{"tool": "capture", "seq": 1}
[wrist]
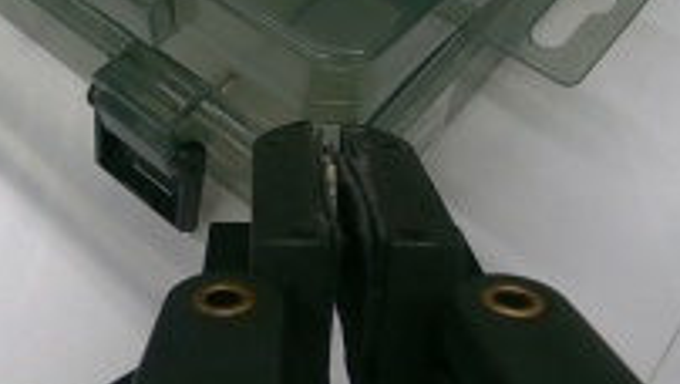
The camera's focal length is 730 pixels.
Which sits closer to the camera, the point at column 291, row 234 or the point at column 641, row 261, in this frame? the point at column 291, row 234
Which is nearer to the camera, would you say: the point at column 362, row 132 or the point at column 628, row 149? the point at column 362, row 132
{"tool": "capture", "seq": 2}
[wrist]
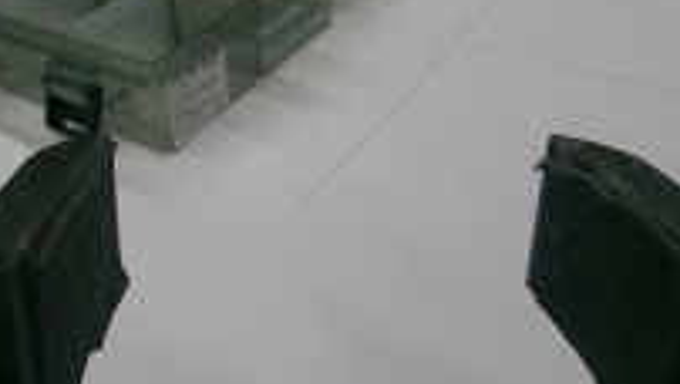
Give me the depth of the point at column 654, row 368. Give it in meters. around 0.081 m
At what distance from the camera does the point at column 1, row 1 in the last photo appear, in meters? around 0.292 m
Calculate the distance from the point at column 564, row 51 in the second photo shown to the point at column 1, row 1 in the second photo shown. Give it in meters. around 0.247 m
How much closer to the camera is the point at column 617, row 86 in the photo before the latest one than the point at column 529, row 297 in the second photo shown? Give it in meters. 0.054 m
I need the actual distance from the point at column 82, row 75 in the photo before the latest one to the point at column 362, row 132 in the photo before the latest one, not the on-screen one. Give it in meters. around 0.095 m
